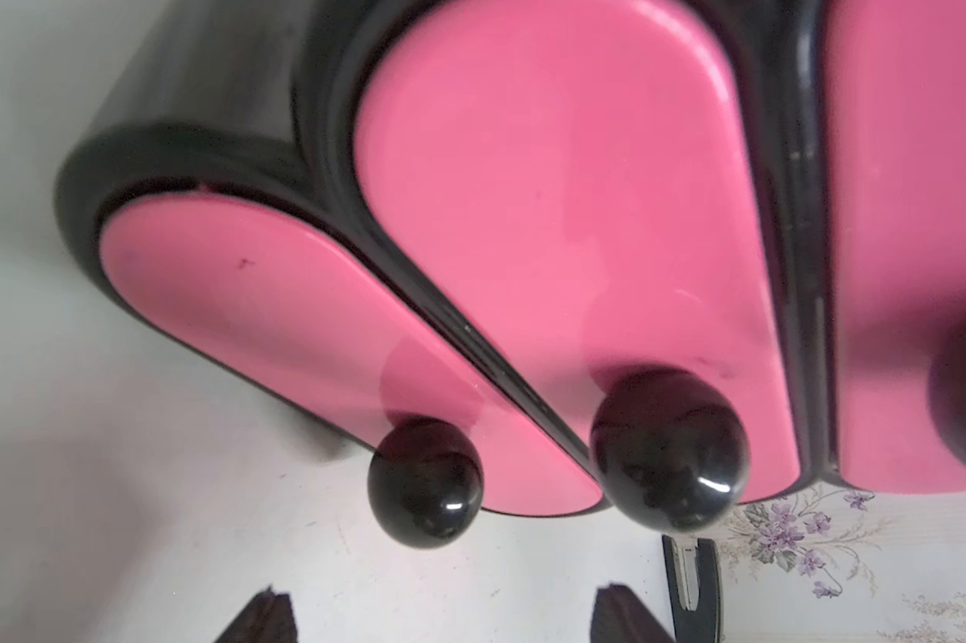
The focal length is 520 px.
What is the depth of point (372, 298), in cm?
9.1
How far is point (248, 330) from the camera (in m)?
0.103
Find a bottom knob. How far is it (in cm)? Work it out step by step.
Location: (423, 469)
Edges: (368, 483), (482, 483)
Size in the image = 482 − 368 = 114 px
Physical size ≈ 2.7 cm
Depth = focal length × physical size / size in the image = 520 × 2.7 / 114 = 12.3 cm
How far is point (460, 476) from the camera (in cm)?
12.3
